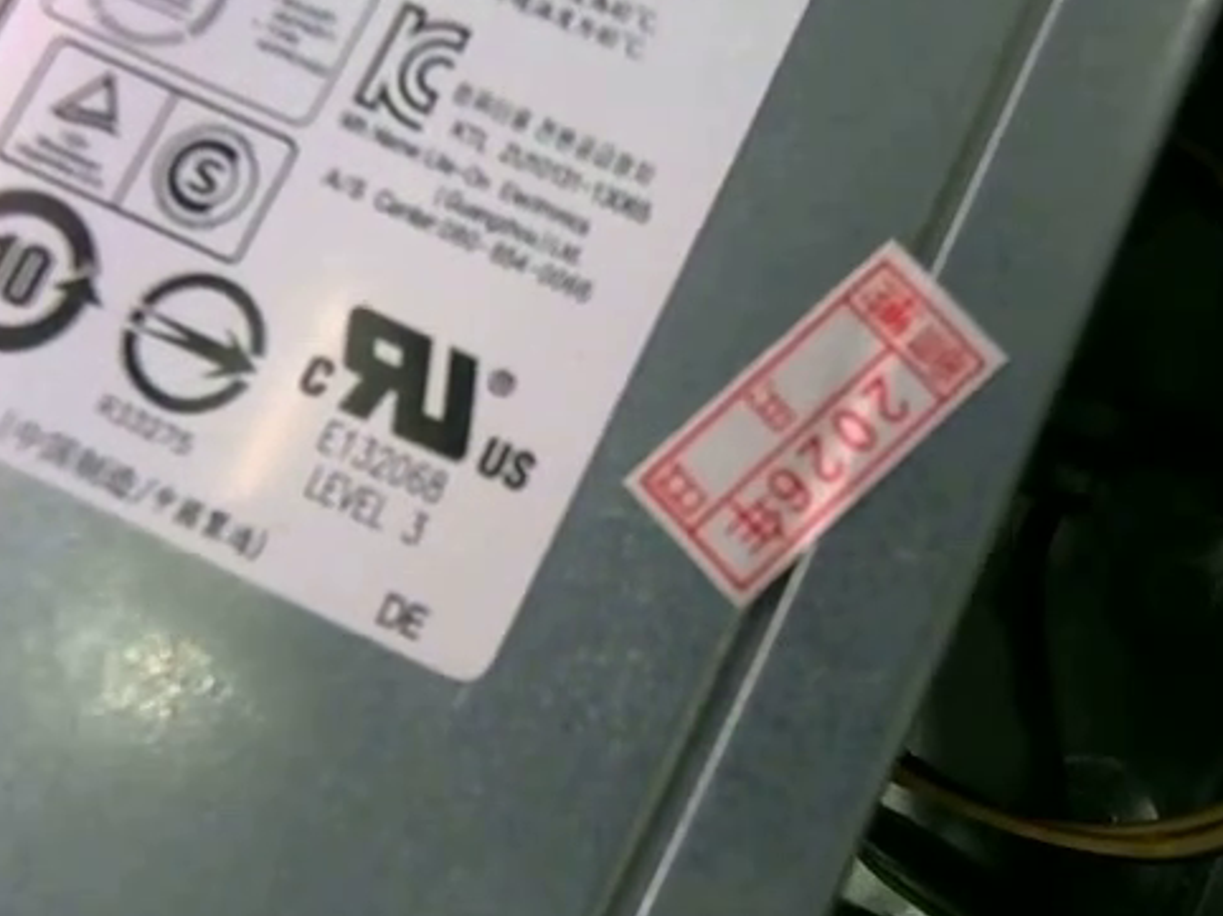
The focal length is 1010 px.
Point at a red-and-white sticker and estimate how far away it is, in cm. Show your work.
Position in the image: (815, 422)
Opposite edges: (682, 544), (949, 299)
Size in the image = sqrt((949 - 682)**2 + (544 - 299)**2) = 362 px
Actual size ~ 1.5 cm
Depth = focal length * actual size / size in the image = 1010 * 1.5 / 362 = 4.2 cm
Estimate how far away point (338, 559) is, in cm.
4.0
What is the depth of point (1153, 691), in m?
0.191
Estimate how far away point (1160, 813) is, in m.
0.188
